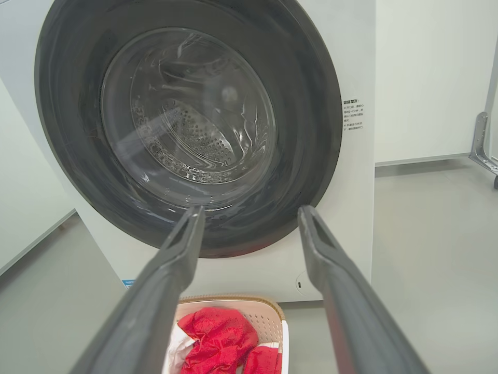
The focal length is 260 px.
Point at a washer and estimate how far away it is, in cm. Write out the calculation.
Position in the image: (194, 100)
Endpoints: (42, 150), (372, 150)
Size in the image = 372 - 42 = 330 px
True size ≈ 61.2 cm
Depth = focal length * true size / size in the image = 260 * 61.2 / 330 = 48.2 cm
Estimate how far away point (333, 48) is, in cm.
37.5
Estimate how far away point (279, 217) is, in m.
0.49
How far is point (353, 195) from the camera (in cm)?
49.0
